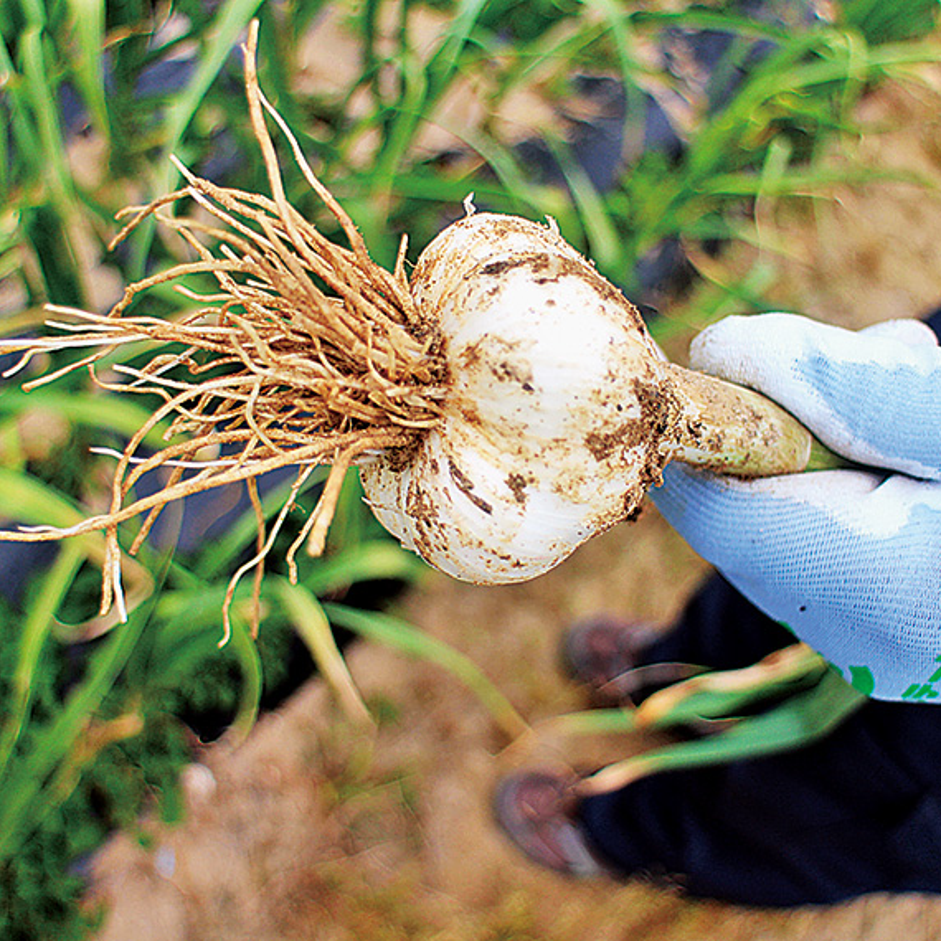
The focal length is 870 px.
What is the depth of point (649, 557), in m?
0.632
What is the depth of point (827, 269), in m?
0.706
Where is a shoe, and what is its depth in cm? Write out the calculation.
Location: (618, 661)
Edge pixels: (563, 644), (702, 671)
Size in pixels = √((702 - 563)² + (671 - 644)²) = 142 px
Physical size ≈ 9.5 cm
Depth = focal length · physical size / size in pixels = 870 · 9.5 / 142 = 58.2 cm
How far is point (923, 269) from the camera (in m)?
0.729
